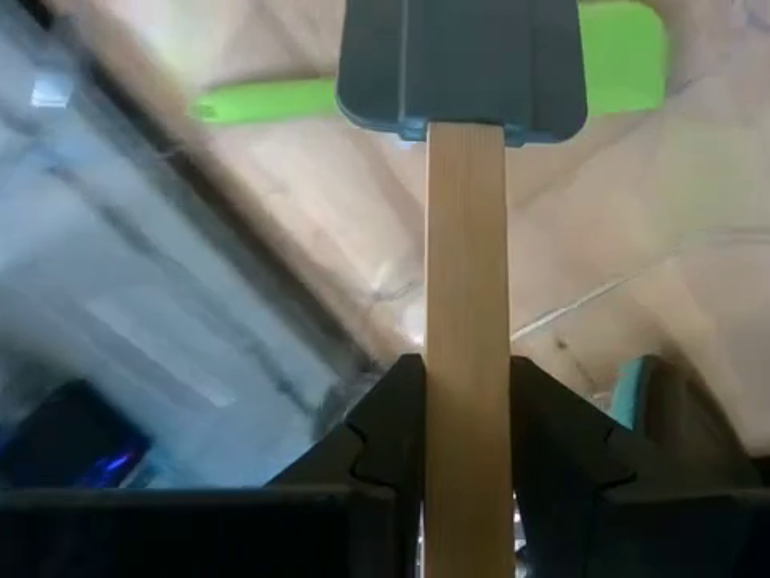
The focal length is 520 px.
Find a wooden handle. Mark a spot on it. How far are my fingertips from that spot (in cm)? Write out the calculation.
Where the fingertips would meet: pixel (475, 385), depth: about 11.0 cm
Wooden handle: pixel (467, 490), depth: about 8.1 cm
Ahead = object depth - fingertip depth = 8.1 - 11.0 = -2.9 cm
Right of the fingertips: about -0.4 cm
Down from the fingertips: about 1.2 cm
Straight-line distance = sqrt(ahead^2 + right^2 + down^2) = sqrt((-2.9)^2 + (-0.4)^2 + 1.2^2) = 3.2 cm
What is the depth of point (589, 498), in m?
0.07
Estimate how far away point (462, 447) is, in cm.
8.3
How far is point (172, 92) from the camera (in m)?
0.28
